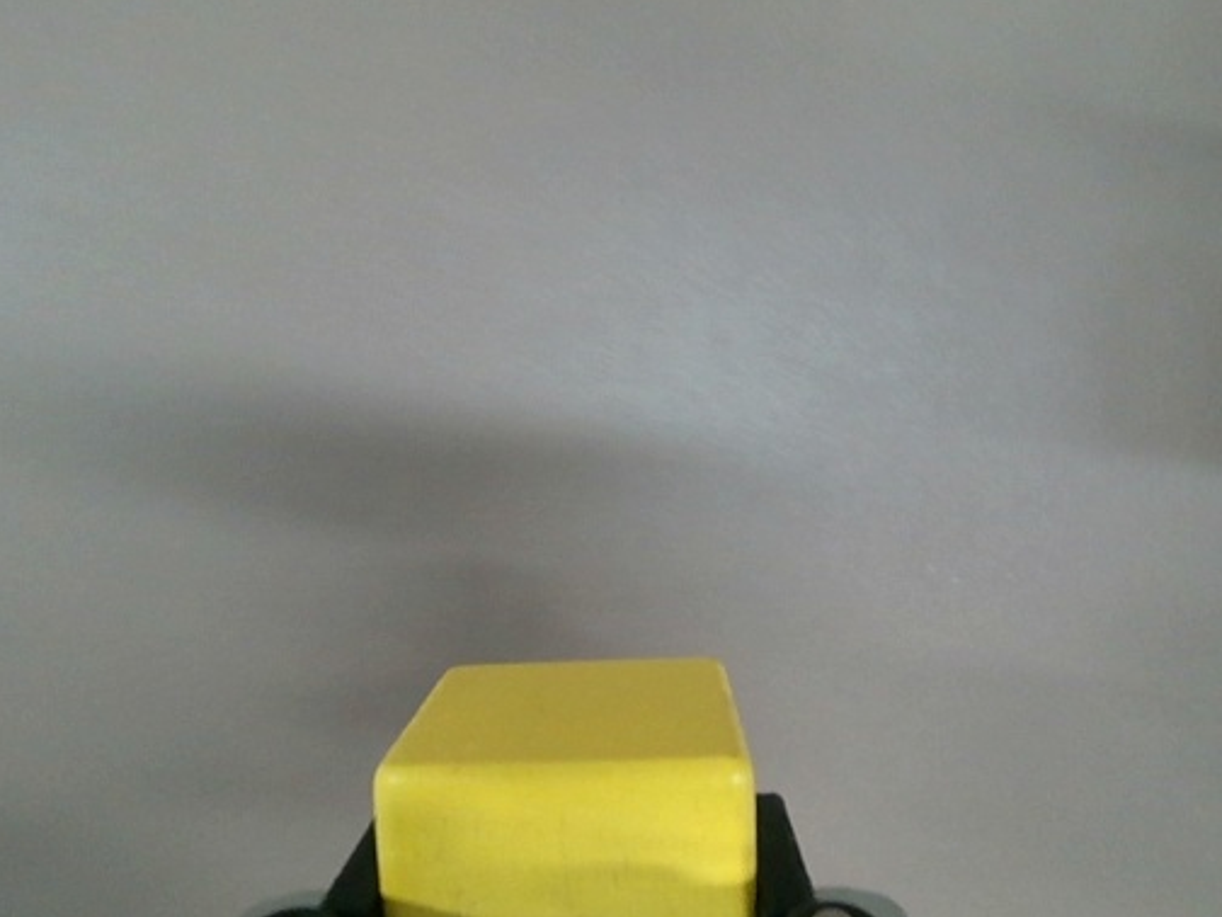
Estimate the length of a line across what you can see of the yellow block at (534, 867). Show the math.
Real size ~ 5.0 cm
Endpoints: (381, 867), (752, 867)
Apparent size = 752 - 381 = 371 px
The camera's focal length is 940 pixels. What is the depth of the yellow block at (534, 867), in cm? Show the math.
Depth = focal length * real size / apparent size = 940 * 5.0 / 371 = 12.7 cm
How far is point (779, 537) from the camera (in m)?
0.30
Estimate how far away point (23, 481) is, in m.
0.28
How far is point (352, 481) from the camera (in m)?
0.29
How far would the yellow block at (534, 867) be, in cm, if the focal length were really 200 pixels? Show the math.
Depth = focal length * real size / apparent size = 200 * 5.0 / 371 = 2.7 cm
